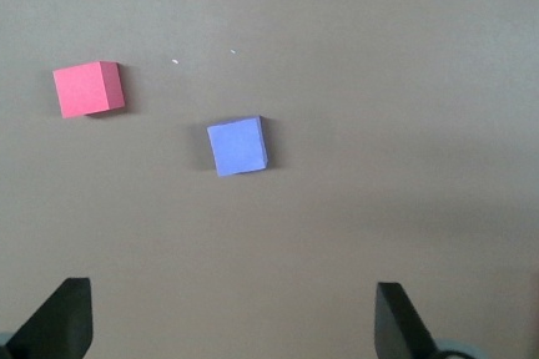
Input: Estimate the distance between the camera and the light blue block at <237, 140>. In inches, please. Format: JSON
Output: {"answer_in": 23.0}
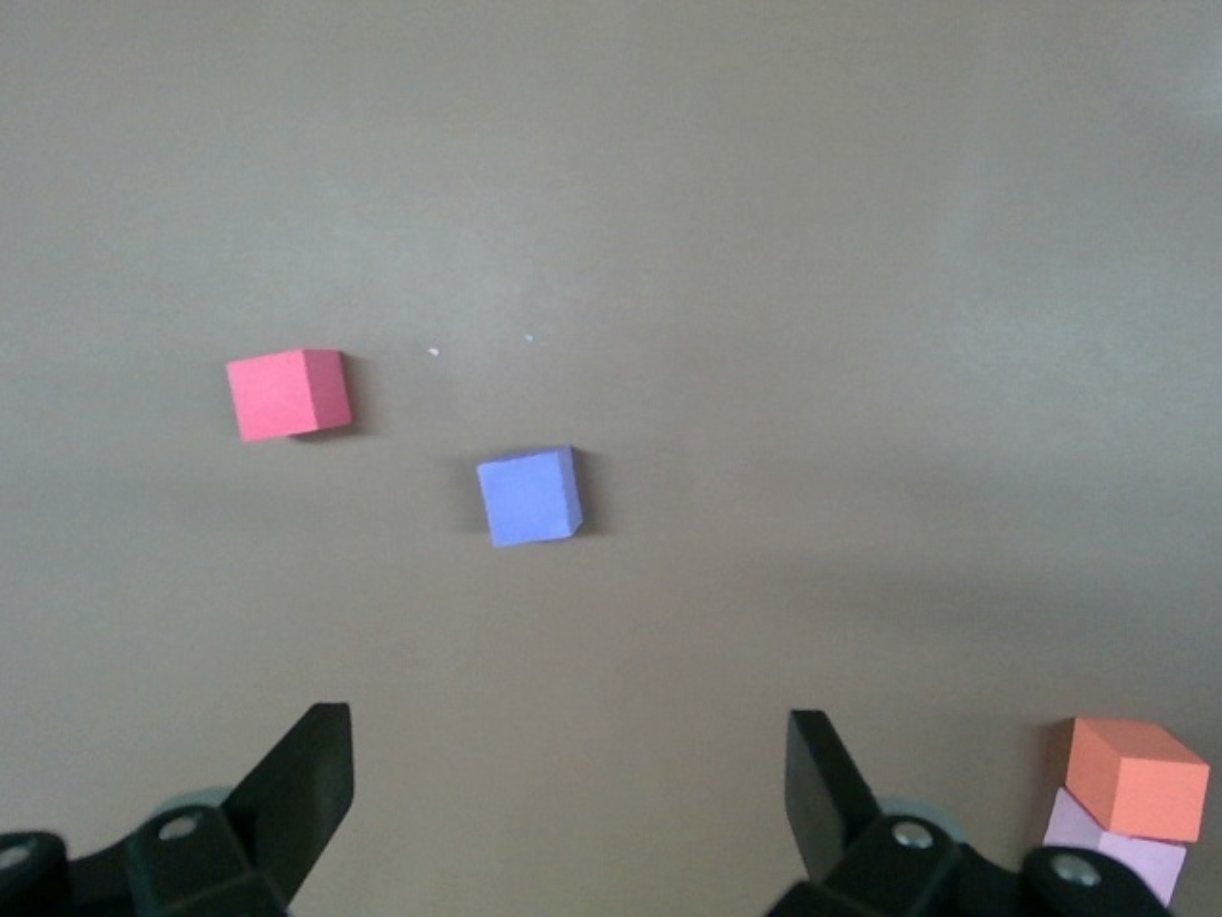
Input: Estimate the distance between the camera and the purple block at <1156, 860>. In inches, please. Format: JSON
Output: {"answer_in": 20.8}
